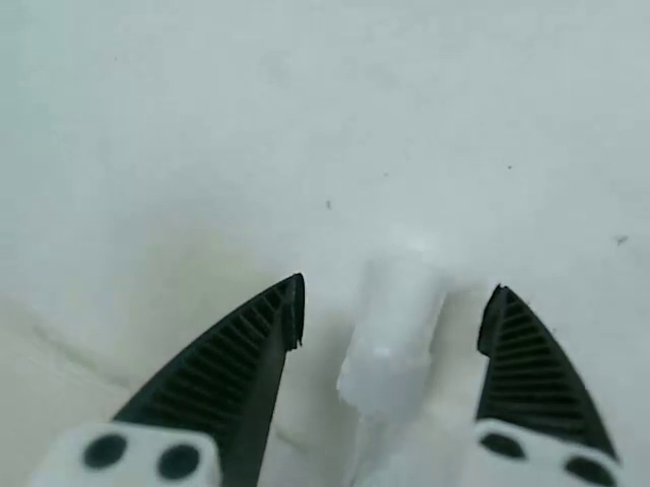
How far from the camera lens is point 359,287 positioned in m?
0.137

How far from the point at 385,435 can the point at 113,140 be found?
127 mm

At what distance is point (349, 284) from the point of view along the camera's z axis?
138 mm

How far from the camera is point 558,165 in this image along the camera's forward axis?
11.6 cm

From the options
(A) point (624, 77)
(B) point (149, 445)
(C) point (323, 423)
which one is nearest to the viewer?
(B) point (149, 445)

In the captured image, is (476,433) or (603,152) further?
(603,152)

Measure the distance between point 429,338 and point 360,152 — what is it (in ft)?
0.187

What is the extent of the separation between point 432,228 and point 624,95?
0.179ft

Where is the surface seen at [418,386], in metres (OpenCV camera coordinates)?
(0.029, 0.043, 0.136)

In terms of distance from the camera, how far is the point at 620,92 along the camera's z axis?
110mm

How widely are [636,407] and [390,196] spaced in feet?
0.290

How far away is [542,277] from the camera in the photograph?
0.123 m

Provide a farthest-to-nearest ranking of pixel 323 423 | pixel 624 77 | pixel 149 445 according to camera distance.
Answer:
pixel 323 423, pixel 624 77, pixel 149 445

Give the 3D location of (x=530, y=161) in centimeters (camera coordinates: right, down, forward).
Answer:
(5.3, -1.9, 11.7)

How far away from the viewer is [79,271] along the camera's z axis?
157 millimetres

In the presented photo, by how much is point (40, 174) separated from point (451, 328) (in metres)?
0.139

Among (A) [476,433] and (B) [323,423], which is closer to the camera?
(A) [476,433]

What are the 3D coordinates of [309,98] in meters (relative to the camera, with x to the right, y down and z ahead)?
(-0.003, -0.038, 0.127)

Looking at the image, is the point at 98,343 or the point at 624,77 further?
the point at 98,343

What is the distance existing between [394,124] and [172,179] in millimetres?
69

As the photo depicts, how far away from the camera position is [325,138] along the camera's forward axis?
0.128 meters

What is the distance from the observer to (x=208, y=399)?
0.091m

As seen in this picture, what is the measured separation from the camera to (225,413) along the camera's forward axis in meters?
0.089
